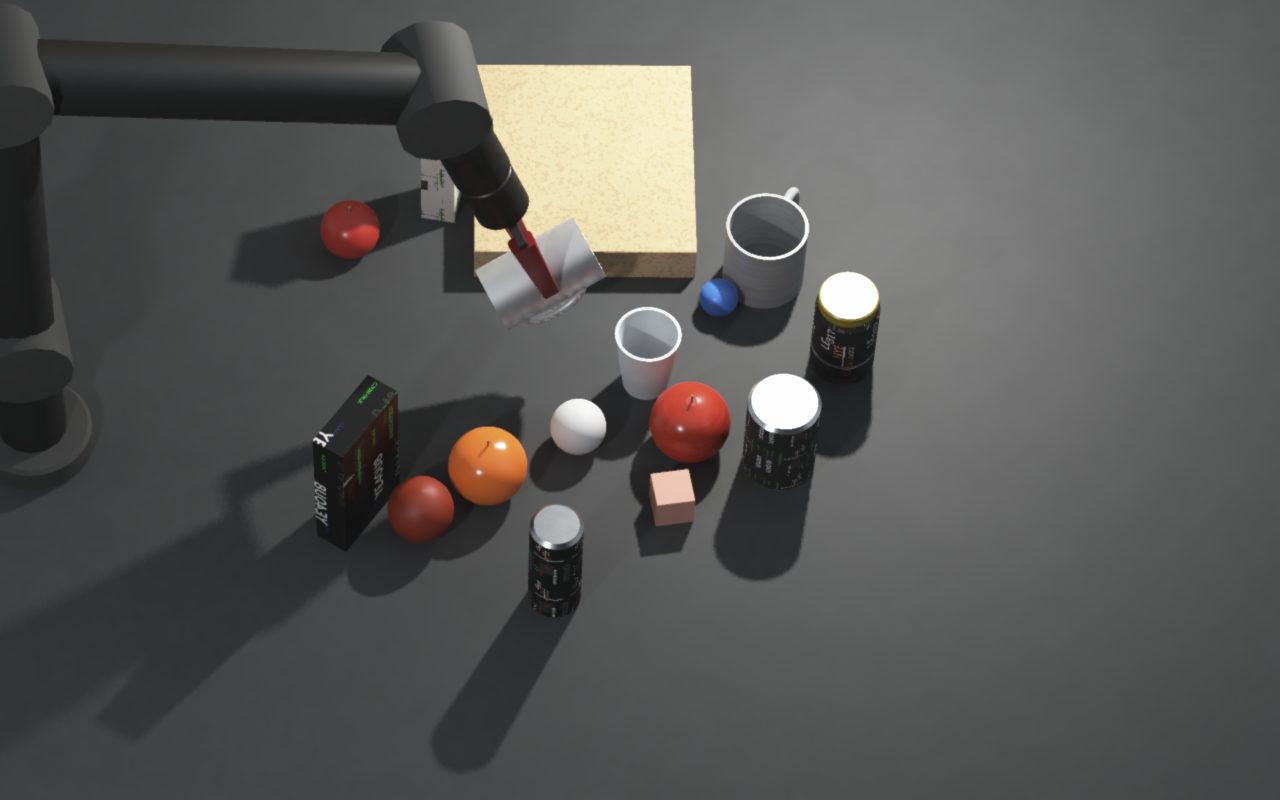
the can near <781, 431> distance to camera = 4.50 metres.
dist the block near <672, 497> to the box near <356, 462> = 0.33 metres.
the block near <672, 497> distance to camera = 4.53 metres.
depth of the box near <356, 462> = 4.43 metres.
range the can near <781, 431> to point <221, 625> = 0.59 metres.
